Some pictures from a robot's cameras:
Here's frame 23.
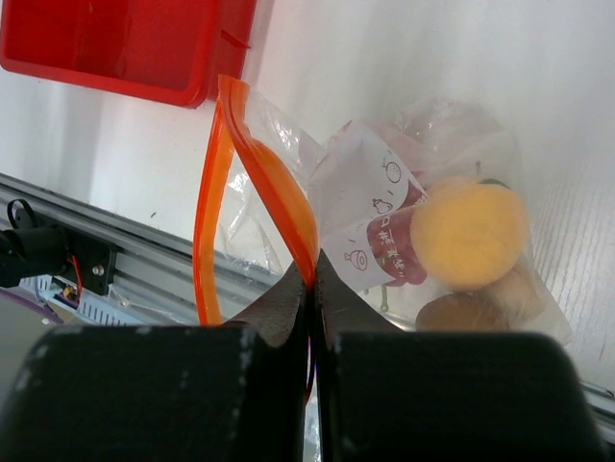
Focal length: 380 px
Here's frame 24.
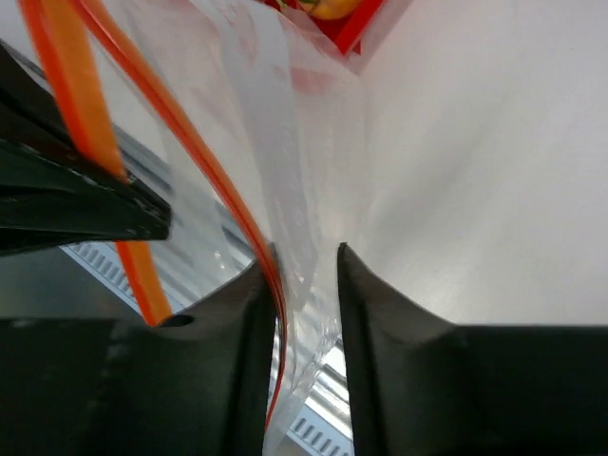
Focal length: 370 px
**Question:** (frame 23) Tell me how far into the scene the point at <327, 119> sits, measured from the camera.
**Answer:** 36 centimeters

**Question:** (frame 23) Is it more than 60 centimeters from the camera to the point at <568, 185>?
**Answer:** nope

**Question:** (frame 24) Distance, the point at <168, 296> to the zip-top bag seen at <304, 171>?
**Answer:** 21 centimeters

